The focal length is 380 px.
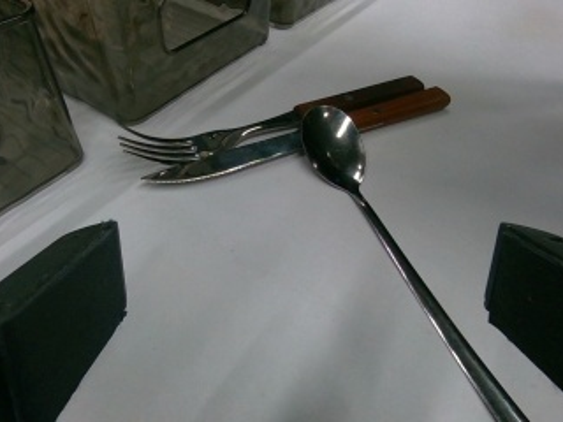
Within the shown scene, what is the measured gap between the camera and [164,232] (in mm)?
175

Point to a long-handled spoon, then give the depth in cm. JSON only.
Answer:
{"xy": [336, 146], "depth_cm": 20.8}

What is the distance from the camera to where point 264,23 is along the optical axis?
0.287 metres

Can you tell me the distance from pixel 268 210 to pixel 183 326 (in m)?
0.070

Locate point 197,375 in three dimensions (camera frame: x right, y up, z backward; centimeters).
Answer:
(-3.0, -5.9, -13.7)

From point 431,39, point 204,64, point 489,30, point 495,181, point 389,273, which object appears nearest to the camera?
point 389,273

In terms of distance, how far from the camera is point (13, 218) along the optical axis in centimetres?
17.1

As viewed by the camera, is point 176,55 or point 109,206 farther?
point 176,55

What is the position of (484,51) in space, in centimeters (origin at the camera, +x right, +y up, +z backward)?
(17.3, 13.6, -32.9)

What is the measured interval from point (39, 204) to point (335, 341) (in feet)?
0.491

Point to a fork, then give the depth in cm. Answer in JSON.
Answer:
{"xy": [162, 146], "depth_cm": 20.6}

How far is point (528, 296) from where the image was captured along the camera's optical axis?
0.079 metres

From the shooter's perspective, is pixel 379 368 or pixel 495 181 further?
pixel 495 181

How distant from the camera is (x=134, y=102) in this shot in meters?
0.213

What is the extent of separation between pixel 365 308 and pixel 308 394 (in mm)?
43

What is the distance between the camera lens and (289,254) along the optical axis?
175 millimetres

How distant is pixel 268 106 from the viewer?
0.248 meters

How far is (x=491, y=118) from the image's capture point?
0.864ft

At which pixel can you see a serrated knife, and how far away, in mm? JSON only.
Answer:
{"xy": [204, 164], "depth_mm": 200}

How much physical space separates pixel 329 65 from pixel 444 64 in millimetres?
96
